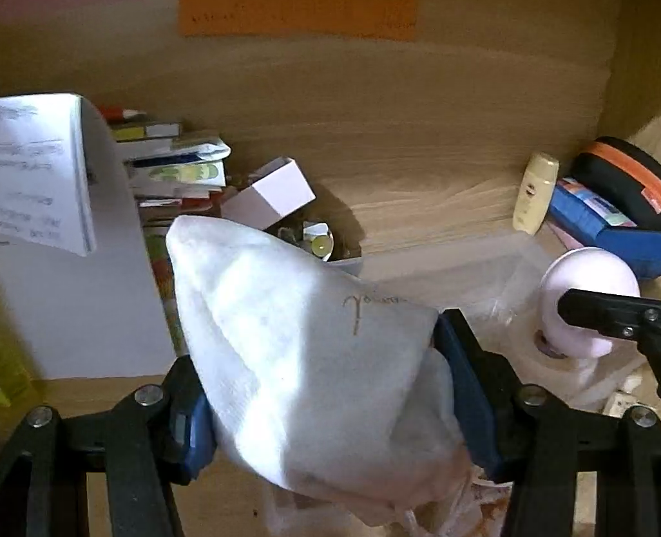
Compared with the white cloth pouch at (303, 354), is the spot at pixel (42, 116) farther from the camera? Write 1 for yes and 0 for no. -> 1
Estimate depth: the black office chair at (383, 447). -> I don't see the black office chair anywhere in the frame.
